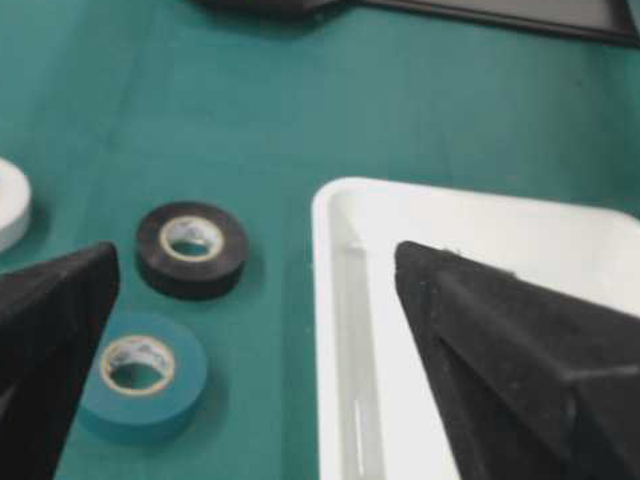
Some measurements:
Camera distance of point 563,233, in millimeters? 557
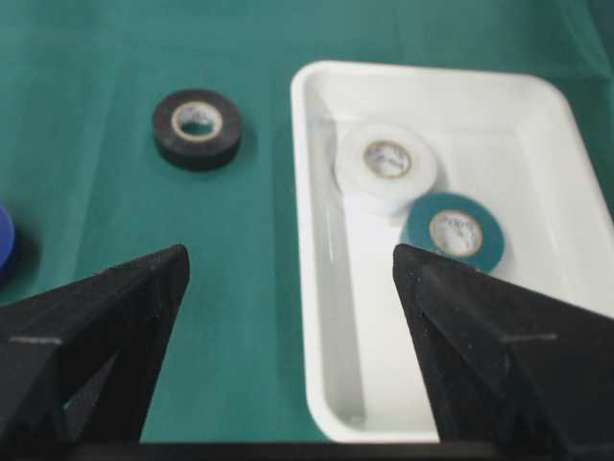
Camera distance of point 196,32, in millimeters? 528
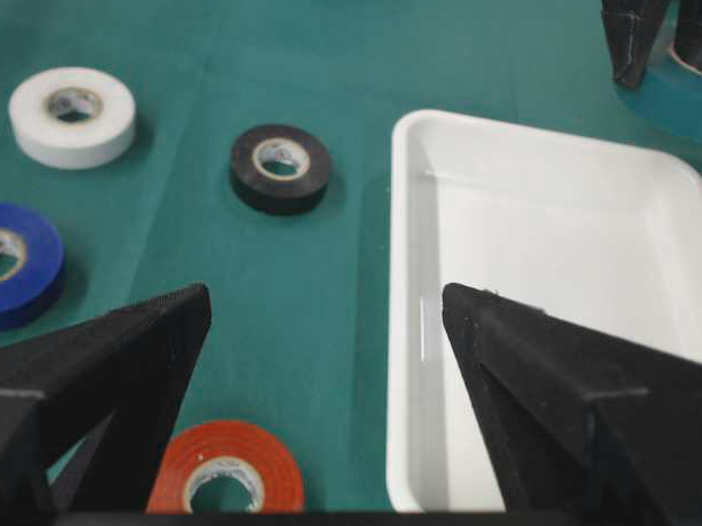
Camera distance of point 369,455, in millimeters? 375
